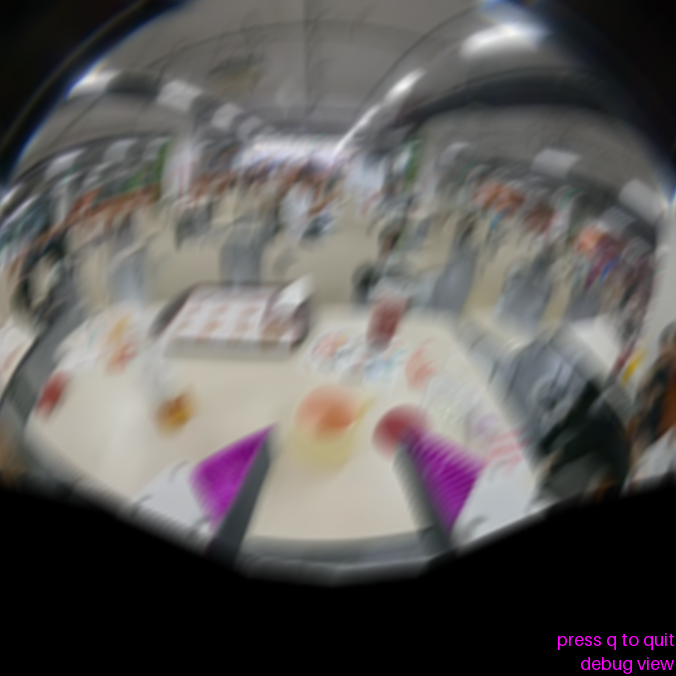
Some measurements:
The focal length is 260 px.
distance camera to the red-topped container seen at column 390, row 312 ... 0.59 m
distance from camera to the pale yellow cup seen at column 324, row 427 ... 0.42 m
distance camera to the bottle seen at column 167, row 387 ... 0.33 m
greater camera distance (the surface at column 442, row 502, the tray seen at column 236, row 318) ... the tray seen at column 236, row 318
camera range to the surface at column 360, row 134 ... 5.99 m
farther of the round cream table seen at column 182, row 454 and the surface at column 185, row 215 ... the surface at column 185, row 215
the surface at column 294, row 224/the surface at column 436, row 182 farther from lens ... the surface at column 436, row 182
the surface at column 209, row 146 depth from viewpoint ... 5.38 m
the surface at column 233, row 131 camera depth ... 5.29 m
